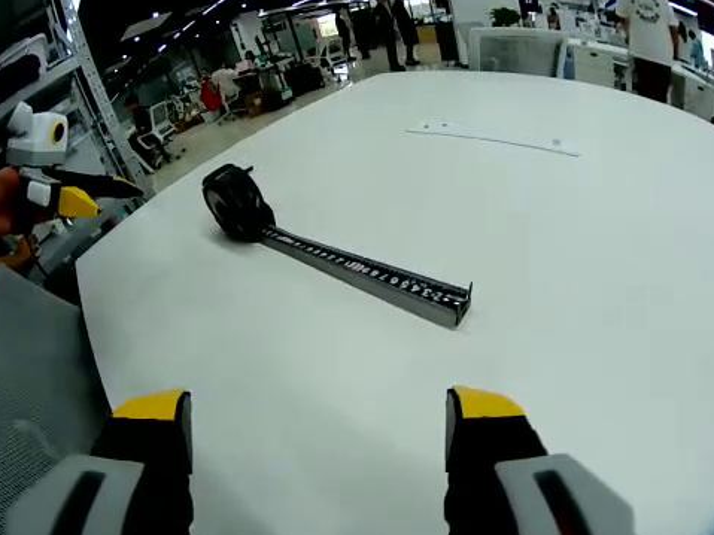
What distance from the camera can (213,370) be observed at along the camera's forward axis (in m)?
0.234

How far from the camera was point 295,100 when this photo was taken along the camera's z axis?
4.331 metres

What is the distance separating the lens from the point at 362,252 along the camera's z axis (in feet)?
1.009

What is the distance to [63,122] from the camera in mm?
215

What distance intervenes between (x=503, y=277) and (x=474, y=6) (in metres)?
5.588

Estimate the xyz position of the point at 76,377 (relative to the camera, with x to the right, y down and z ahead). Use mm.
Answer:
(-318, 140, 241)

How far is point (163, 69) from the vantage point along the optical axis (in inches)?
169.13

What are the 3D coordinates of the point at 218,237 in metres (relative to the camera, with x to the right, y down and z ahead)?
(-0.184, -0.038, 0.389)

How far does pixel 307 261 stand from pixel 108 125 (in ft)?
3.288

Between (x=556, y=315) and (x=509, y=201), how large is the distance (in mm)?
154

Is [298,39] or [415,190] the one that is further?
[298,39]

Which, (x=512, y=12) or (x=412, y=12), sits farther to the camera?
(x=412, y=12)

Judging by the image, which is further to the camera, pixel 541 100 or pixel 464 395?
pixel 541 100

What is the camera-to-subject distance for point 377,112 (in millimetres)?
647

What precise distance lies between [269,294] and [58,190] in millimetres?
251

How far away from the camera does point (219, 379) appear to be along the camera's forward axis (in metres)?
0.227

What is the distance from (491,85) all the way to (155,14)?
5.718 meters

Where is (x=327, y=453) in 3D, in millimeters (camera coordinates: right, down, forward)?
(-15, 118, 173)

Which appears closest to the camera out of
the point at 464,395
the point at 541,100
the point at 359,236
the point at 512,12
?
the point at 464,395

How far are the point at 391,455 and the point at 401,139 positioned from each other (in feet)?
1.538

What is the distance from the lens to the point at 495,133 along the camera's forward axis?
0.454 m

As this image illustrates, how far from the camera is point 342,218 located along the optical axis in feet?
1.172

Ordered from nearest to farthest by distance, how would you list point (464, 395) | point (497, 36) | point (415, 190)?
point (464, 395), point (415, 190), point (497, 36)
